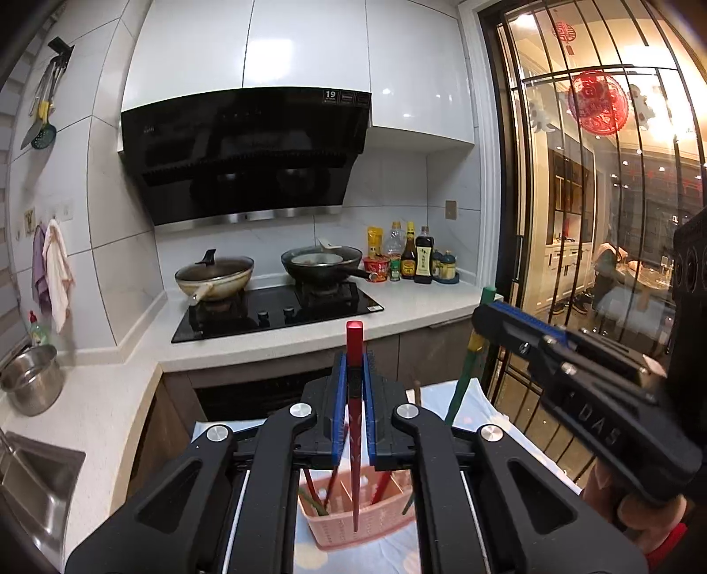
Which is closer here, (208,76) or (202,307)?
(208,76)

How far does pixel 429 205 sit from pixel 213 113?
46.67 inches

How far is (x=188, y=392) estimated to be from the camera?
692 mm

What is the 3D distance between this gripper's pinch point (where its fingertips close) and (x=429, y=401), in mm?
545

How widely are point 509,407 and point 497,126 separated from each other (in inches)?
53.44

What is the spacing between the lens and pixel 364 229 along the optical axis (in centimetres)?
137.8

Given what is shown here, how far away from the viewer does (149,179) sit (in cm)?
75.0

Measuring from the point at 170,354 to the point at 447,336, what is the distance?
0.974 m

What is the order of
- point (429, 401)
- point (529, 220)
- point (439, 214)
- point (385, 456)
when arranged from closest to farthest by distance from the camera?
1. point (385, 456)
2. point (429, 401)
3. point (529, 220)
4. point (439, 214)

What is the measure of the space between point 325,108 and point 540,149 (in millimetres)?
840

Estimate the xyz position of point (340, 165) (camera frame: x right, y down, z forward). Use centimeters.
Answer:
(-5.5, -50.2, 105.4)

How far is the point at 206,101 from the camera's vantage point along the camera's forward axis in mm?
619

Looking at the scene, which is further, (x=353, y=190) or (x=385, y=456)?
(x=353, y=190)

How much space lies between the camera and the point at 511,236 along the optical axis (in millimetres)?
1034

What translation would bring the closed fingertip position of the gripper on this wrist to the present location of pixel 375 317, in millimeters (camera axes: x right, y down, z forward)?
(73, 71, 796)

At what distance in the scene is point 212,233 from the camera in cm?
110.8

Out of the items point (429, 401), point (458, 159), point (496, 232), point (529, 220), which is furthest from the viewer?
point (458, 159)

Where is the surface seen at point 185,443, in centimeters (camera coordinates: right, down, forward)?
(-56.4, 52.3, 66.8)

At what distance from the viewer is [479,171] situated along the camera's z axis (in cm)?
104.7

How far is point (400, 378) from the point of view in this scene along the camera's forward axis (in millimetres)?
983

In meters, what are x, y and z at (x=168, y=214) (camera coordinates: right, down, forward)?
(-0.793, -0.308, 0.935)

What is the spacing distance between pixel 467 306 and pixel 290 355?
0.676 metres

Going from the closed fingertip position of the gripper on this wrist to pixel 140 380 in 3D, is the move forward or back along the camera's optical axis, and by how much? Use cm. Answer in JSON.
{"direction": "forward", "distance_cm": 39.7}

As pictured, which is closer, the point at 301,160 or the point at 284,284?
the point at 301,160

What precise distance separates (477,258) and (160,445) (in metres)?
1.387

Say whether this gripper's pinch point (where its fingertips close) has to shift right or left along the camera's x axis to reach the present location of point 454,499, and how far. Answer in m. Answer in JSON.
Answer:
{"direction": "right", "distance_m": 0.023}

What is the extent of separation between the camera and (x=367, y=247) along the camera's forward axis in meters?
1.413
